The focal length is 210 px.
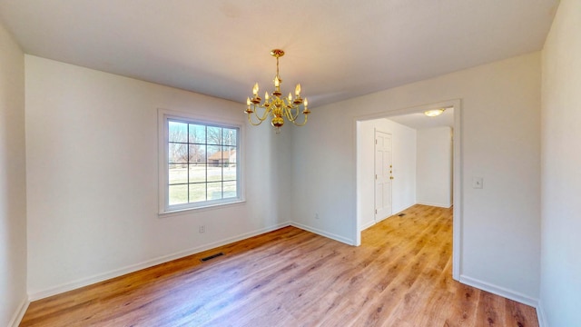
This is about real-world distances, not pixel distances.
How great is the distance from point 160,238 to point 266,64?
2631mm

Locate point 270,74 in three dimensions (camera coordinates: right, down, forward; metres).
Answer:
(-0.23, -1.06, 2.50)

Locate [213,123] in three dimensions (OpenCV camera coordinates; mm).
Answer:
(-1233, -649, 3396)

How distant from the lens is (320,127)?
3955 millimetres

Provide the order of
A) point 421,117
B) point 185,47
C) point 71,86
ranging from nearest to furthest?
point 185,47 → point 71,86 → point 421,117

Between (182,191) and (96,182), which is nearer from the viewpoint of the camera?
(96,182)

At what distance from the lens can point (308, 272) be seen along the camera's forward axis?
8.64ft

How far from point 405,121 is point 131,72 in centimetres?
540

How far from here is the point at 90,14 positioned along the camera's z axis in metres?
1.50

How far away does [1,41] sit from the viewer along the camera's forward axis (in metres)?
1.60

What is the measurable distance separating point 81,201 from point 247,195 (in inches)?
83.9

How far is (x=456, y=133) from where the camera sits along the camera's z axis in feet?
8.06

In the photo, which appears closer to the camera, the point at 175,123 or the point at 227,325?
the point at 227,325

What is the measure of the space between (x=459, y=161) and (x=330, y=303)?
2.10m

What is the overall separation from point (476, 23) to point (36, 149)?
13.3ft

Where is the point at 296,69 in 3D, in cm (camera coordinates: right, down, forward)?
(7, -106, 238)

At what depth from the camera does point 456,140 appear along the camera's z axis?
245 centimetres

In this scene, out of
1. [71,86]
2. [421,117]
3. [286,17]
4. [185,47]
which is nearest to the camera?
[286,17]

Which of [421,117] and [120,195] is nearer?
[120,195]

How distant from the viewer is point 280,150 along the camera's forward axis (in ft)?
14.1

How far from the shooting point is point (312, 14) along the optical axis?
1498 millimetres

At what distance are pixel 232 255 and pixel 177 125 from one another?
206 cm

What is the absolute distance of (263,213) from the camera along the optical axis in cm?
405
